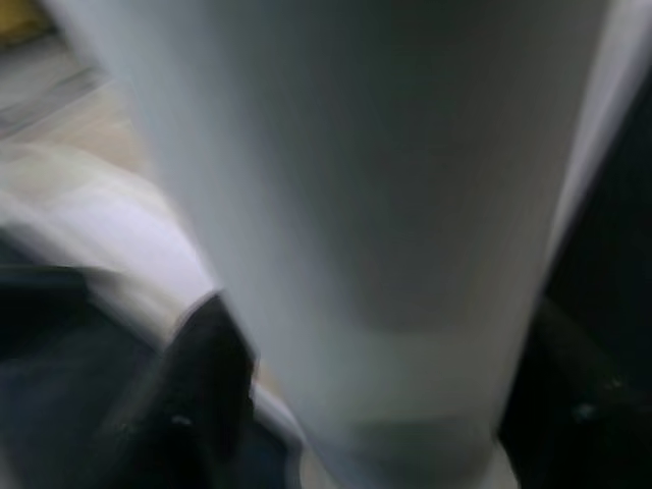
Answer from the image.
I want to know how far pixel column 463, row 421 is from the camera. Measure in mm. A rough figure will do. Reply in plain English.
=> From the look of it, pixel column 463, row 421 is 59 mm from the camera.
depth from camera for pixel column 510, row 36
Measure in mm. A rough figure will do. Reply in plain English.
=> The estimated depth of pixel column 510, row 36 from the camera is 36 mm.
What distance separates pixel column 320, row 177 from the camera (mm)? A rough figure will do. Reply in plain English.
=> The distance between the lens and pixel column 320, row 177 is 44 mm.
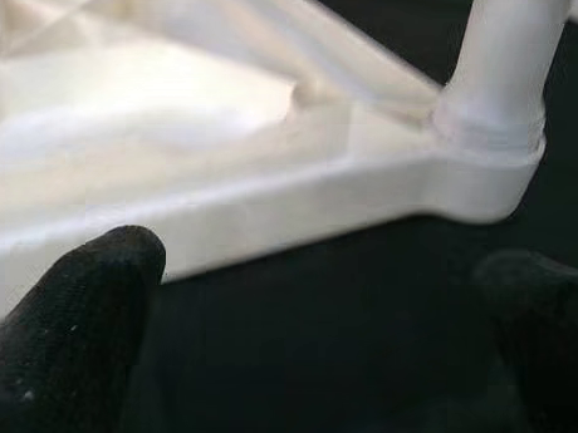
I want to know how far pixel column 441, row 108 is from the camera. Measure in mm. A rough figure will do. Reply in plain English.
=> From the look of it, pixel column 441, row 108 is 236 mm from the camera.
depth from camera for pixel column 161, row 261
Measure in mm. A rough figure will do. Reply in plain English.
=> The estimated depth of pixel column 161, row 261 from the camera is 98 mm.
What distance separates pixel column 101, row 276 from the camera (mm)? A rough figure will do. Reply in plain English.
=> The distance between the lens and pixel column 101, row 276 is 77 mm.
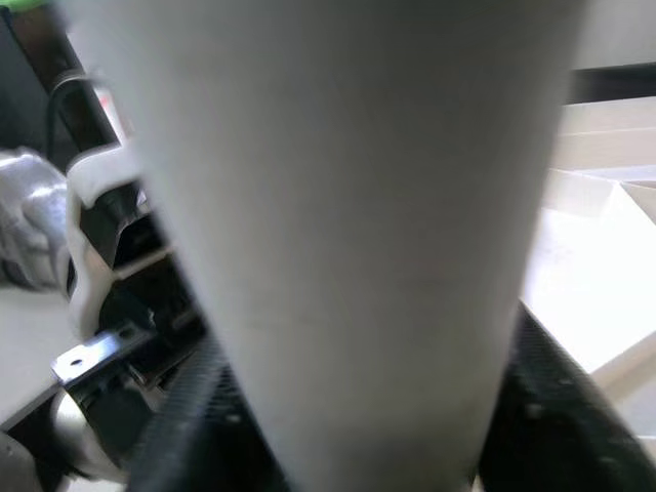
I want to know how far pixel column 267, row 27 is from the camera. Measure in mm. A rough figure will do. Reply in plain English.
=> From the look of it, pixel column 267, row 27 is 40 mm from the camera.
depth from camera for pixel column 149, row 380
Measure in mm. A rough figure will do. Reply in plain English.
=> The estimated depth of pixel column 149, row 380 from the camera is 153 mm.
What distance separates pixel column 301, row 353 from the camera (mm)? A rough figure will do. Reply in plain English.
=> The distance between the lens and pixel column 301, row 353 is 61 mm.
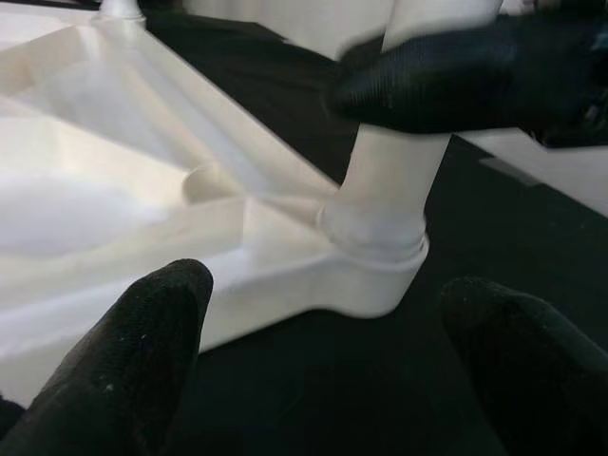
I want to know how far pixel column 185, row 284 is from the camera. Measure in mm. A rough figure will do. Reply in plain English.
=> From the look of it, pixel column 185, row 284 is 83 mm from the camera.
depth from camera for pixel column 288, row 261
Measure in mm. A rough figure will do. Reply in plain English.
=> The estimated depth of pixel column 288, row 261 from the camera is 184 mm.
What distance separates pixel column 137, row 200 from the camera (mm)? A rough figure will do. Reply in plain English.
=> The distance between the lens and pixel column 137, row 200 is 227 mm.
